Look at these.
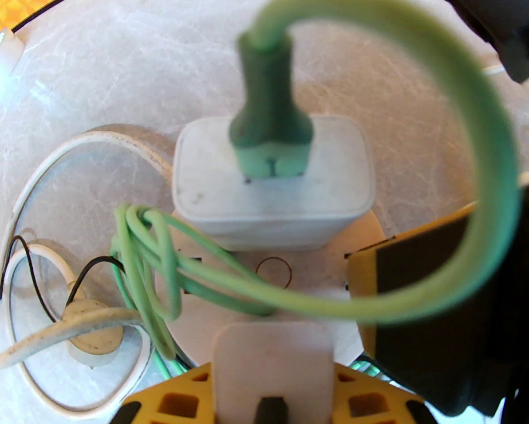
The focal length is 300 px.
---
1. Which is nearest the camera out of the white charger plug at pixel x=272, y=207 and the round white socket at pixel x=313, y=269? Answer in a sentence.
The white charger plug is nearer.
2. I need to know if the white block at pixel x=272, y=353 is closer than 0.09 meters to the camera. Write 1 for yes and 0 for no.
1
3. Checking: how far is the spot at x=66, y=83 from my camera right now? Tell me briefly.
Somewhere near 0.191 meters.
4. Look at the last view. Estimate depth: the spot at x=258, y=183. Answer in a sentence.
It's roughly 0.066 meters from the lens.
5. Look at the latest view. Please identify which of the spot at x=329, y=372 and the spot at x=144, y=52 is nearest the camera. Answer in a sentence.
The spot at x=329, y=372 is closest.
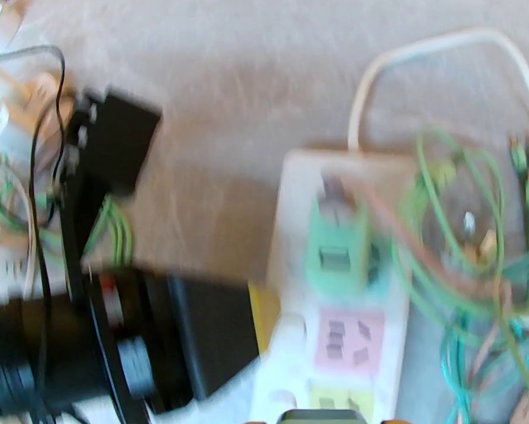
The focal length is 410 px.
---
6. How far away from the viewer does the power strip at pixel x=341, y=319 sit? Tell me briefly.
Close to 0.208 meters.
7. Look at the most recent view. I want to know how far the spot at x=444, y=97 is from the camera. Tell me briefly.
Somewhere near 0.258 meters.
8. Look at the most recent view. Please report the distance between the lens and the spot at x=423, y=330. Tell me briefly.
Looks like 0.221 meters.
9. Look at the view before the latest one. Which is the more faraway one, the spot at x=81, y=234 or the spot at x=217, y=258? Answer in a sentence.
The spot at x=81, y=234 is further.
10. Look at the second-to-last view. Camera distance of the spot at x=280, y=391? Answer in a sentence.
It's about 0.059 meters away.
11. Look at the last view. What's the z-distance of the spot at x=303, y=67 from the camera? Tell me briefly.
0.293 meters or so.
